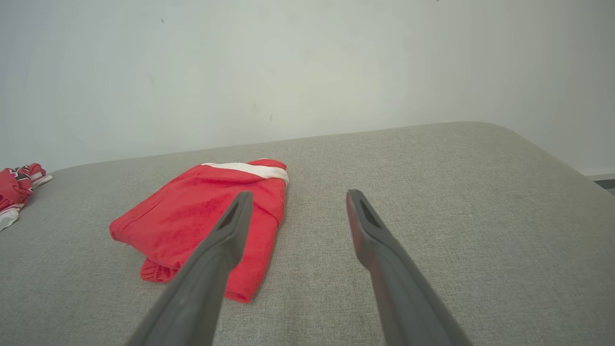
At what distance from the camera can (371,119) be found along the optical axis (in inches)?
22.95

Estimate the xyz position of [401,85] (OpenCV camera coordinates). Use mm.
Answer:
(213, -244, 535)

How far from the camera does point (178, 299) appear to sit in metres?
0.061

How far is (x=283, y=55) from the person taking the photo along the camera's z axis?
51.5cm

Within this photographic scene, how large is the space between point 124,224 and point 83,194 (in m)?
0.250

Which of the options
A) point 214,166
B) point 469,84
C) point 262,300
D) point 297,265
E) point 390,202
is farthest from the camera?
point 469,84

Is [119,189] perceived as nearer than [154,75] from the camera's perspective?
Yes

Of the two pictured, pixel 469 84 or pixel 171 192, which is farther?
pixel 469 84

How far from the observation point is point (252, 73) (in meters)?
0.538

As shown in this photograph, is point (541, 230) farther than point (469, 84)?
No

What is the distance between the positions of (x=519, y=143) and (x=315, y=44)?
1.377 feet

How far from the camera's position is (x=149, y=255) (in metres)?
0.208

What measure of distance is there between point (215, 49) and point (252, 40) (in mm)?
86

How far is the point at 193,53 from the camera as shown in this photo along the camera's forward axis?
520 millimetres

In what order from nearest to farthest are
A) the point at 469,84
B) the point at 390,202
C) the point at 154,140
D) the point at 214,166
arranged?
the point at 390,202, the point at 214,166, the point at 469,84, the point at 154,140

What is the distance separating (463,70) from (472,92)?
0.057 meters

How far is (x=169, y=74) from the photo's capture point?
1.798ft

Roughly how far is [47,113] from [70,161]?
151 millimetres

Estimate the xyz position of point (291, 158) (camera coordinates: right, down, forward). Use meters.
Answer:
(-0.027, -0.053, 0.378)

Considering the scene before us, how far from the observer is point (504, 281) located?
0.181 metres

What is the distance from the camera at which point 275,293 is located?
20.1 cm

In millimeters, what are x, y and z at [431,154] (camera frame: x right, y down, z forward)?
(178, -55, 339)

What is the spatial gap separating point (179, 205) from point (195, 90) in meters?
0.431
